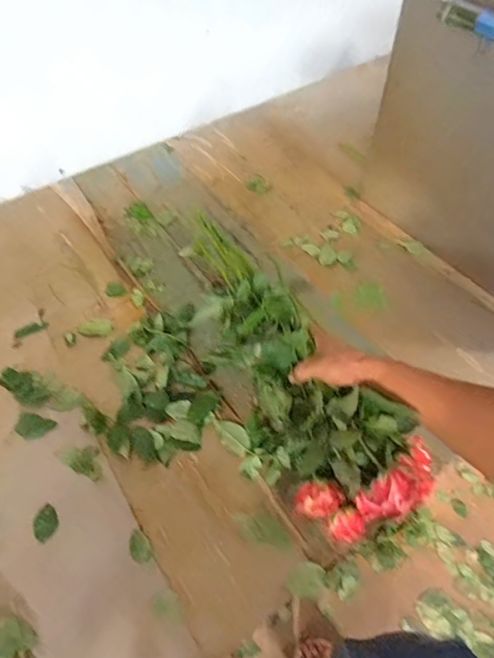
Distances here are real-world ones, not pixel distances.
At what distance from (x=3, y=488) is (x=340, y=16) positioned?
5.884ft

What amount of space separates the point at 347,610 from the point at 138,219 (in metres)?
1.112

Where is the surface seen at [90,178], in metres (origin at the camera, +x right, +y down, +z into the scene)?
(-0.381, -0.366, 1.011)

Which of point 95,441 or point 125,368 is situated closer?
point 95,441

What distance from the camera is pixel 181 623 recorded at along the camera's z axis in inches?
20.90

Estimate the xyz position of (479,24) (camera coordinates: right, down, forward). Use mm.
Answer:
(302, -397, 554)

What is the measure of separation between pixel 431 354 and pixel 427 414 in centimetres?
29.0

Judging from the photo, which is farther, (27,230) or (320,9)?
(320,9)

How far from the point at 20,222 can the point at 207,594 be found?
0.822 meters

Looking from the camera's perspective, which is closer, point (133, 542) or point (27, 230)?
point (133, 542)

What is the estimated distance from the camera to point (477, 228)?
68.2 cm

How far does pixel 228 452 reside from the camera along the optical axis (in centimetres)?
64.2

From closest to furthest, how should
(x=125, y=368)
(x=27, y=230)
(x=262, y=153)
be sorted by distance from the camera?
(x=125, y=368)
(x=27, y=230)
(x=262, y=153)

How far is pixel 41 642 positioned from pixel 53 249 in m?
0.677

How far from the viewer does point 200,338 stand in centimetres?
74.4

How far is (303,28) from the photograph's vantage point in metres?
1.587

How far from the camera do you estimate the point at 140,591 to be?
0.543 meters

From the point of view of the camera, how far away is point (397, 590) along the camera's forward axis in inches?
46.11

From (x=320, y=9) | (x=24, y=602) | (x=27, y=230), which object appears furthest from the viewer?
(x=320, y=9)

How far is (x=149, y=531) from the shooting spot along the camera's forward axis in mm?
579

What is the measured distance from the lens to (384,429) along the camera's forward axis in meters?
0.522

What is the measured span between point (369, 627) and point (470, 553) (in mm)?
345

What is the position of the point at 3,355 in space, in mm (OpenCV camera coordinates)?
(-428, 47, 732)
